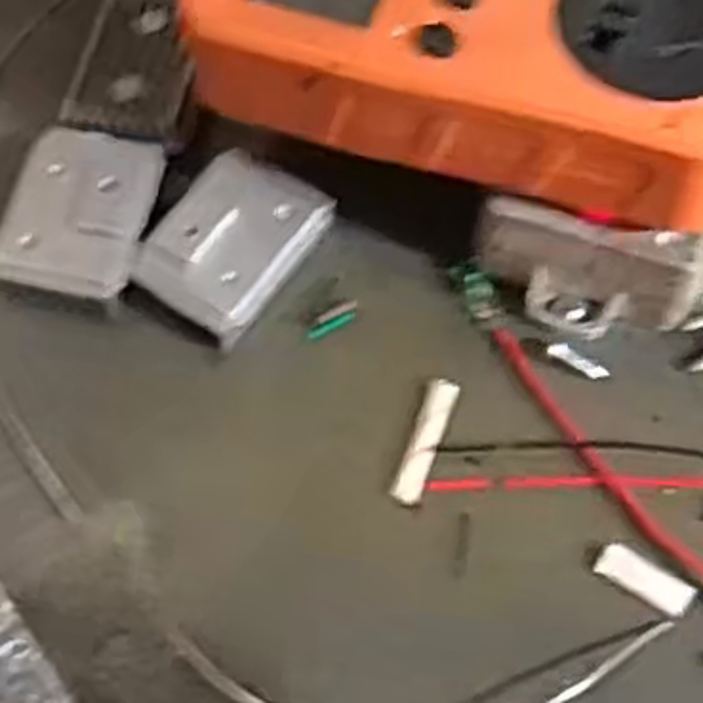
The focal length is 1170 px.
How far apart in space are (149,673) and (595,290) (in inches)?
5.33

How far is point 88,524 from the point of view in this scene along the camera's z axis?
26.9 centimetres

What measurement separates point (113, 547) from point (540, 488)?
3.89 inches

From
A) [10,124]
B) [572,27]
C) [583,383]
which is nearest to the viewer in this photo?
[572,27]

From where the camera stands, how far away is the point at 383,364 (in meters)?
0.287

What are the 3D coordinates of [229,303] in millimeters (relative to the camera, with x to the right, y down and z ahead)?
(-29, -11, 281)

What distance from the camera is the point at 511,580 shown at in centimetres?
26.5

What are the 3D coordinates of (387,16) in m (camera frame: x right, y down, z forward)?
(0.008, -0.071, 0.248)

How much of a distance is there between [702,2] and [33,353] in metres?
0.172

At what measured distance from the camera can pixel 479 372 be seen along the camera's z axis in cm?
28.5

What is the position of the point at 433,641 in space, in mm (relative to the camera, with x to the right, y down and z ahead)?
(18, 63, 259)

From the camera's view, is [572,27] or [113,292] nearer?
[572,27]

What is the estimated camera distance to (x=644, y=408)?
28.2 cm

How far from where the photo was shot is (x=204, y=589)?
263 mm

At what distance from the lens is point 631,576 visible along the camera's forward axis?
10.34 inches

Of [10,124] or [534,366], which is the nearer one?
[534,366]

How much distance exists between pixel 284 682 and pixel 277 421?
0.204ft

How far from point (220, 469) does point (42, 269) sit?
0.216 ft

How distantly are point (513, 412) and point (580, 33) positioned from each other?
8.8cm

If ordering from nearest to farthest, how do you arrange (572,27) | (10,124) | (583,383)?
(572,27) < (583,383) < (10,124)

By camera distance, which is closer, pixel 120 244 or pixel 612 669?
pixel 612 669

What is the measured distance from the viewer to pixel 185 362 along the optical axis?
11.44 inches

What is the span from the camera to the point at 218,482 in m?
0.276
